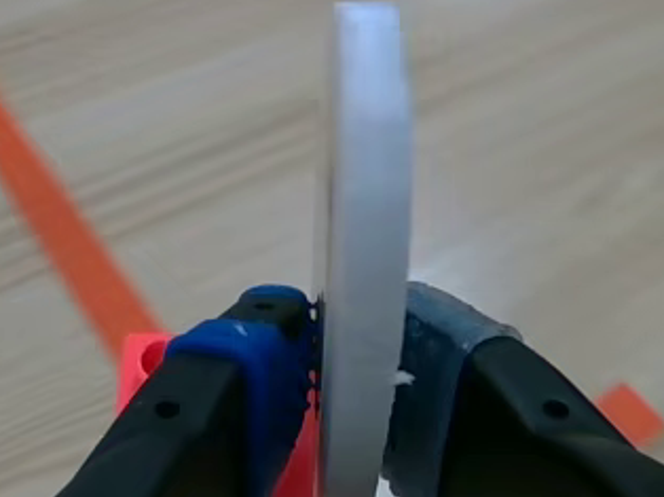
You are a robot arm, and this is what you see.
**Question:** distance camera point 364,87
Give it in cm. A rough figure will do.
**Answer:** 10 cm

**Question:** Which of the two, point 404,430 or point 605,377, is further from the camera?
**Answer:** Point 605,377

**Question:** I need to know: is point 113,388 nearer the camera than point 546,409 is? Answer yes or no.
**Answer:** No

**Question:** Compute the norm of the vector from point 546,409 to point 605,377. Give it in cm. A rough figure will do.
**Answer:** 18 cm

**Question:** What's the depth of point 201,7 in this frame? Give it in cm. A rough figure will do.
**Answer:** 41 cm

